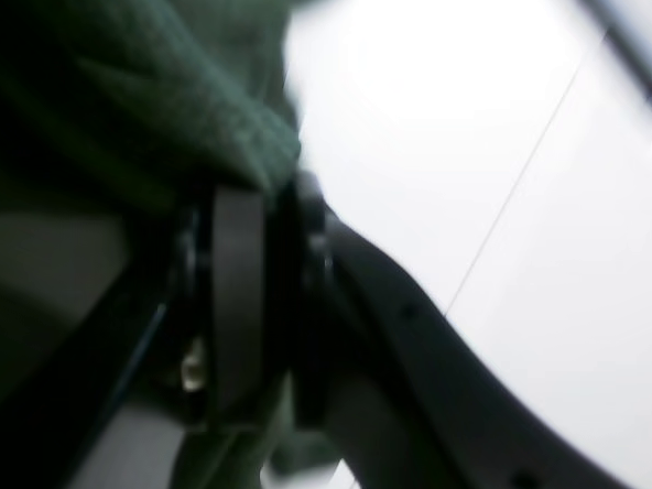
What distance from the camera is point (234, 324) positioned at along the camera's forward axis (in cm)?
9.4

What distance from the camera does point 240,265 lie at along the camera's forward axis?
9.4 cm

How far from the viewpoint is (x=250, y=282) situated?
0.308 ft

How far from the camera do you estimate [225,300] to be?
9.3 centimetres
